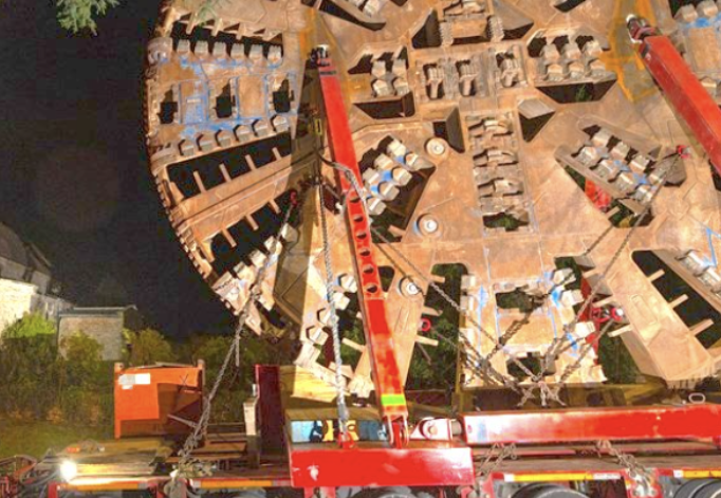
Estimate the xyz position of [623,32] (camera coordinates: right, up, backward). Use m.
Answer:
(3.88, 3.25, -10.63)

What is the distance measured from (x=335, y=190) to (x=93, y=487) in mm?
4692

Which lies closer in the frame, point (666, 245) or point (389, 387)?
point (389, 387)

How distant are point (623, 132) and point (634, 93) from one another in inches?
24.0

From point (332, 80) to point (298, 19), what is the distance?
6.21 ft

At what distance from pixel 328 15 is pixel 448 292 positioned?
11.1 meters

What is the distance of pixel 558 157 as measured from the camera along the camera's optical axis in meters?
10.6

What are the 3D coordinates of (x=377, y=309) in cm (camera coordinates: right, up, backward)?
(17, -67, -785)

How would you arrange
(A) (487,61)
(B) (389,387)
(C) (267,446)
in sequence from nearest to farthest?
(B) (389,387)
(C) (267,446)
(A) (487,61)

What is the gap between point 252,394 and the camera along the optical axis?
9471 millimetres

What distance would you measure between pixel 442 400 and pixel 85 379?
75.9ft

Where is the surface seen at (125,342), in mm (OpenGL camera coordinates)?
(-13305, -5253, -37790)

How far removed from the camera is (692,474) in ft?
25.5

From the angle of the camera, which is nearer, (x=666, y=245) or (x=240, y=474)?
(x=240, y=474)

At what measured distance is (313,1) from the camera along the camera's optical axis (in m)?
11.2

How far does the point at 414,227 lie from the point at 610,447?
12.7 feet

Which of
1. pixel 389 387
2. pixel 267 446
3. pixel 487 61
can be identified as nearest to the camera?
pixel 389 387

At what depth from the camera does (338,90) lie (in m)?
9.74

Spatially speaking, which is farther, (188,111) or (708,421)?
(188,111)

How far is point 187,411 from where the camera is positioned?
411 inches

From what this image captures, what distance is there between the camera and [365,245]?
8.19 m

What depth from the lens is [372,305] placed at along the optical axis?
309 inches

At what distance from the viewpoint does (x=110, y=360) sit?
124 feet
